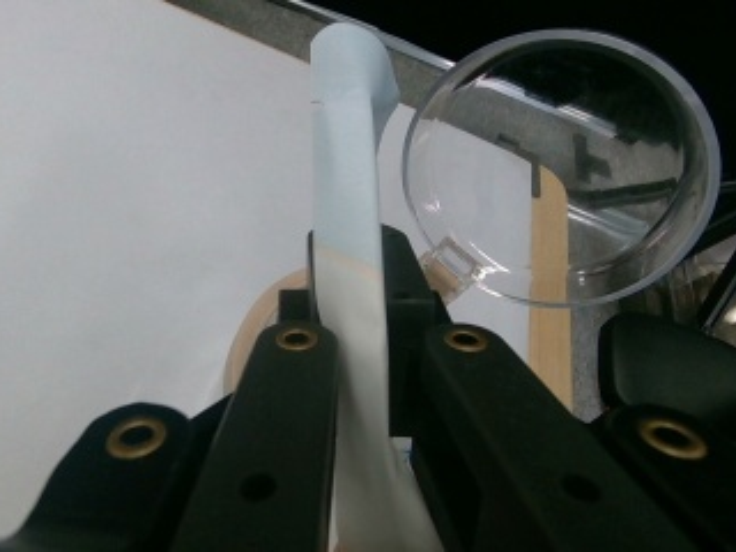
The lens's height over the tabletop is 23.3 cm.
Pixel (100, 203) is 0.0 cm above the tabletop.
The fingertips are 13.8 cm off the tabletop.
